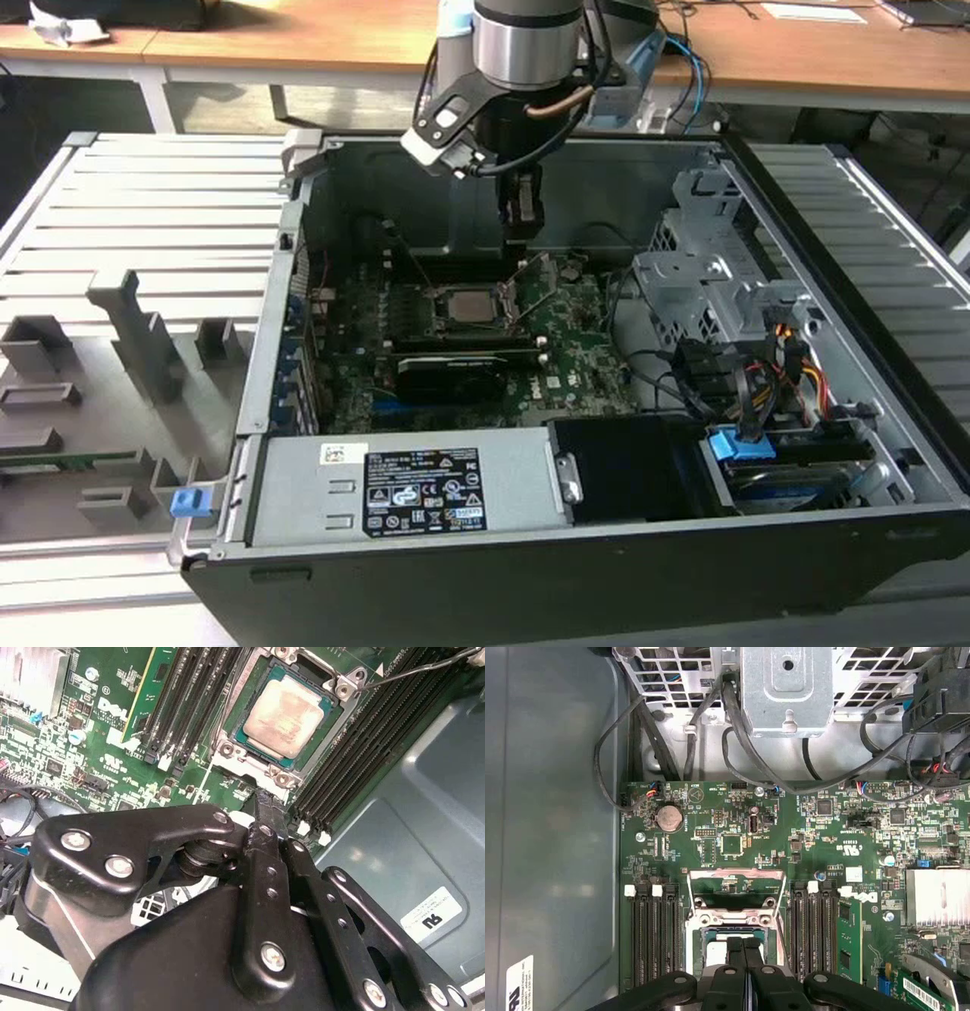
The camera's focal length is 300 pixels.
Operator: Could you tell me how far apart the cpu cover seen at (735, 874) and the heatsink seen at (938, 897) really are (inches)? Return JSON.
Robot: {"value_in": 6.1}
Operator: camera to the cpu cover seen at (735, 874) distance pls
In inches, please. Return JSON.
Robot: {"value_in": 9.3}
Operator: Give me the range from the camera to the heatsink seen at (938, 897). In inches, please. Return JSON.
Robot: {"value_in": 8.8}
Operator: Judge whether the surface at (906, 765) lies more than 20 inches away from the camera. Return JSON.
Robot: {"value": false}
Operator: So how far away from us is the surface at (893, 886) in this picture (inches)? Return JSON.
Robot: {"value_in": 9.2}
